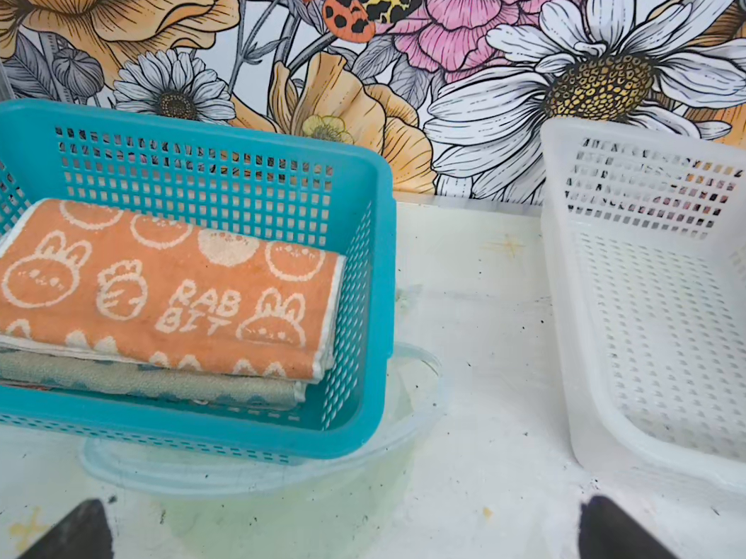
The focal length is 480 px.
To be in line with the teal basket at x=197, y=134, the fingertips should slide 4.9 inches to the left.
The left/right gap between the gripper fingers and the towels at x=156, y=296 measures 5.6 inches to the left.
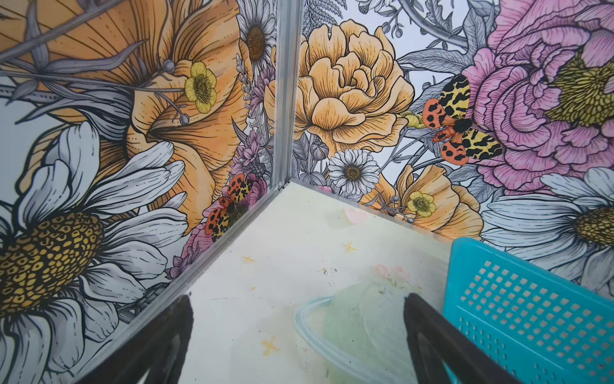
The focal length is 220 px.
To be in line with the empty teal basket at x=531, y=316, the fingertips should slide 13.0 inches to the right.
